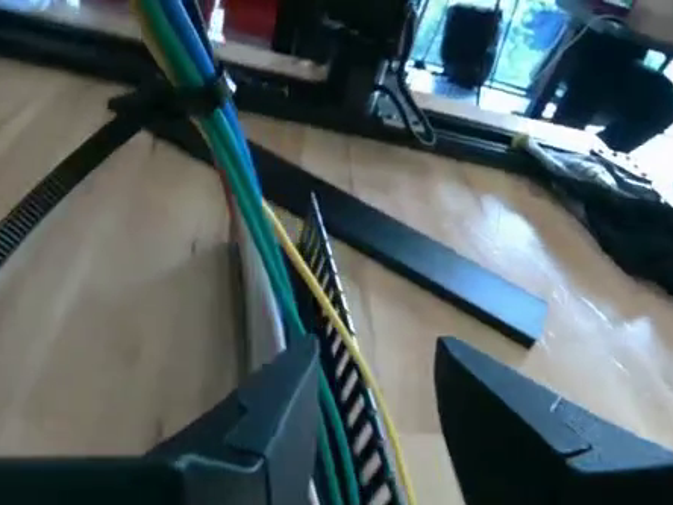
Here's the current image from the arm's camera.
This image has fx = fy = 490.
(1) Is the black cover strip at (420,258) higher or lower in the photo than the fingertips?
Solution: higher
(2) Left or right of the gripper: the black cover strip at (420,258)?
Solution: right
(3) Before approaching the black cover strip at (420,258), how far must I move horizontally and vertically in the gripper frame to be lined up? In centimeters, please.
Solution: right 5.2 centimeters / down 6.2 centimeters
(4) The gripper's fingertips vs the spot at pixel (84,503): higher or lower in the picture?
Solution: higher
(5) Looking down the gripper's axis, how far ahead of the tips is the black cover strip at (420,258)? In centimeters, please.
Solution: about 25.3 centimeters
